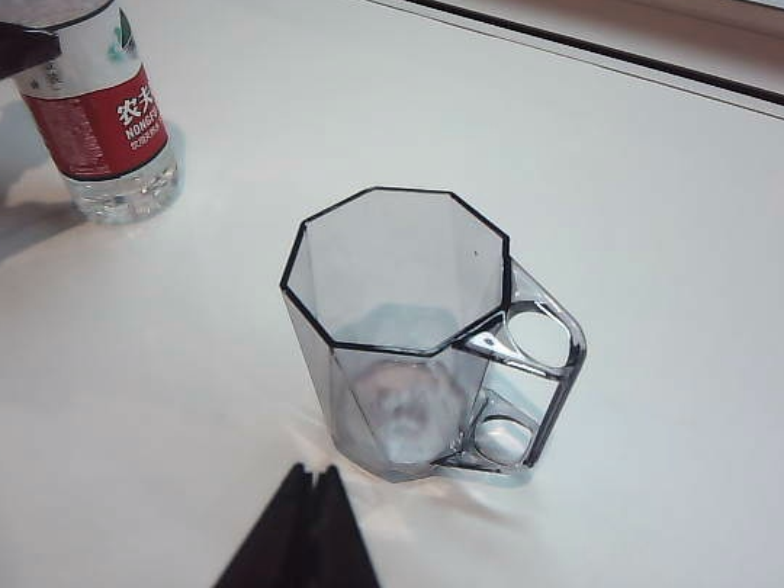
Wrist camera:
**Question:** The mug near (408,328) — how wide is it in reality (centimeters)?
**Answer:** 8.8

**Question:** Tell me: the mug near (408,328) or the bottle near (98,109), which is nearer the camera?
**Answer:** mug

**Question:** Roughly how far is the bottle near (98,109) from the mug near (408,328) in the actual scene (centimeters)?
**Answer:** 19.6

